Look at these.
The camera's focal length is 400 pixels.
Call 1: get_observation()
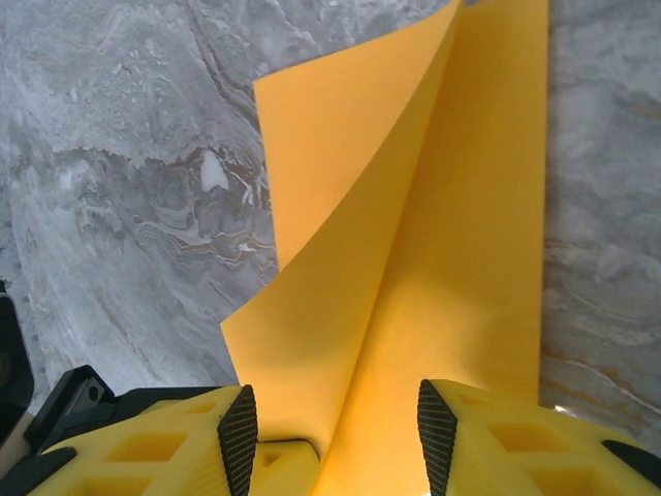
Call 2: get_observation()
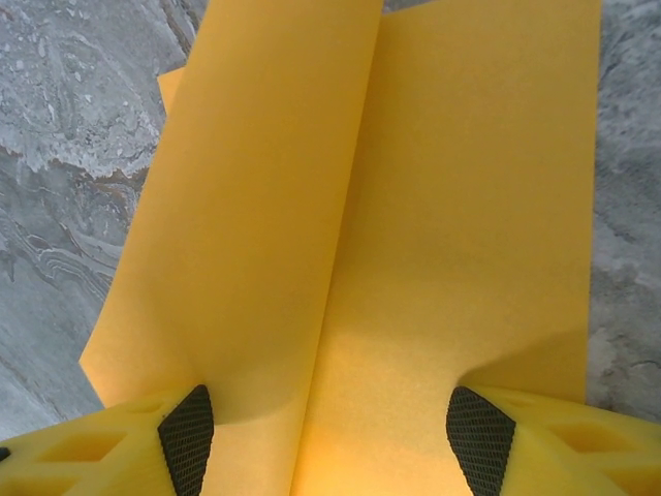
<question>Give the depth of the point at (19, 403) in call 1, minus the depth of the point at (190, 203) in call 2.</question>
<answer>4.1 cm</answer>
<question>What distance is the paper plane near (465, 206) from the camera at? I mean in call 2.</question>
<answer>7.8 cm</answer>
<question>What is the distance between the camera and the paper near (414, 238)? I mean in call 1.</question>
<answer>11.0 cm</answer>
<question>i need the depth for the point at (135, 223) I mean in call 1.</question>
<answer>24.6 cm</answer>
